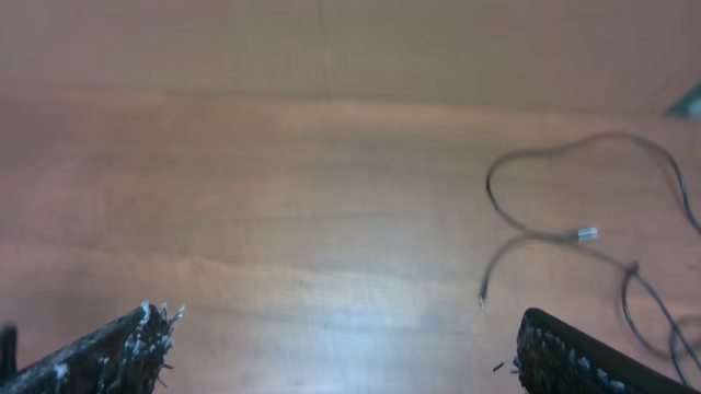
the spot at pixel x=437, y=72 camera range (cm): 67.4
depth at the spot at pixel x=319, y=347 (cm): 52.4
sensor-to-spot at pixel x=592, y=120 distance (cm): 70.0
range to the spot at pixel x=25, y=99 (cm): 80.5
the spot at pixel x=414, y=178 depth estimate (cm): 65.4
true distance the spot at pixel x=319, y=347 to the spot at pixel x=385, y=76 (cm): 50.4
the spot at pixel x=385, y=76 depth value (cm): 69.6
